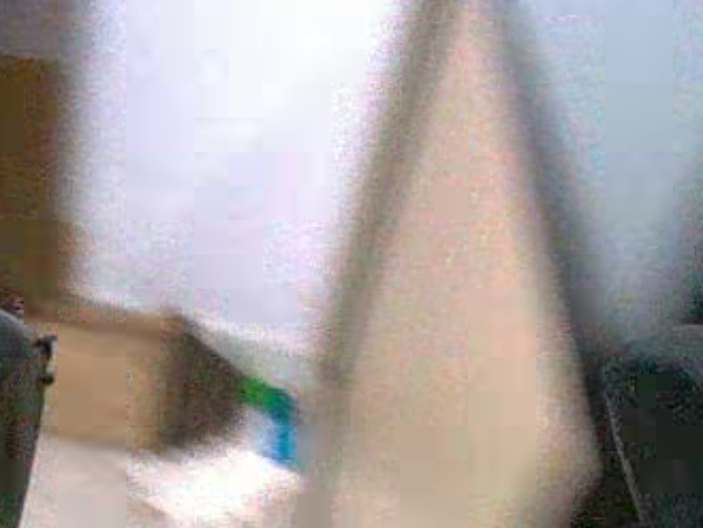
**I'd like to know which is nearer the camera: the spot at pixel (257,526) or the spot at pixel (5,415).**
The spot at pixel (5,415)

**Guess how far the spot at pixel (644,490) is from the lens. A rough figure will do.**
0.10 metres

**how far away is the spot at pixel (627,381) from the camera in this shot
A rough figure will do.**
0.10 metres

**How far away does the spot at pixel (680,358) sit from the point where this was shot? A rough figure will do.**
0.09 metres

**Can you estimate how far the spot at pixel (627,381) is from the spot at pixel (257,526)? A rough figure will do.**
1.01 metres

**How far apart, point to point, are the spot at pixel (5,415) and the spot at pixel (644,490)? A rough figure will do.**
0.07 metres

